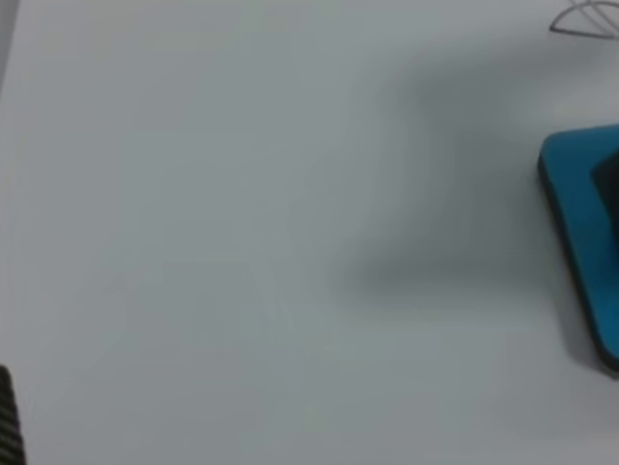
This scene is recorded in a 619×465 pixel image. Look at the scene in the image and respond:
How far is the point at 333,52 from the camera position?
458mm

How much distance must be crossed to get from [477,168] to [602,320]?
0.09 m

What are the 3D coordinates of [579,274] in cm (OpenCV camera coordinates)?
(10.7, 1.7, 37.4)

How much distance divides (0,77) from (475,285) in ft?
0.81

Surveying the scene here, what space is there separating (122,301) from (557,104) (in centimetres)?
21.0

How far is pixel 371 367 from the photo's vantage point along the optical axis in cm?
35.6

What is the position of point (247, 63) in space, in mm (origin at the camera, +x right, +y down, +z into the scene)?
(-30, -81, 456)

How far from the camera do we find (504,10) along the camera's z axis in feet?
1.55

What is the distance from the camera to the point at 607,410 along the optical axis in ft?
1.12

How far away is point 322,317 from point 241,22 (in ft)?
0.59

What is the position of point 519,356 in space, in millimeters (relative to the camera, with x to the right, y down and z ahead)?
(79, 46, 356)

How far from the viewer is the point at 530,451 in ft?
1.09

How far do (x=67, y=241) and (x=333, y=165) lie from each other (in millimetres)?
116

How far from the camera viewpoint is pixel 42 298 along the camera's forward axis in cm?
38.2

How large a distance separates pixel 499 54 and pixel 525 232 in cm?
10.5

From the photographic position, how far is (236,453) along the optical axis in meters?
0.34

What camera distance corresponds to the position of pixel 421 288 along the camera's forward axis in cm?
37.5

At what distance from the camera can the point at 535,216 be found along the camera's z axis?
39.5cm
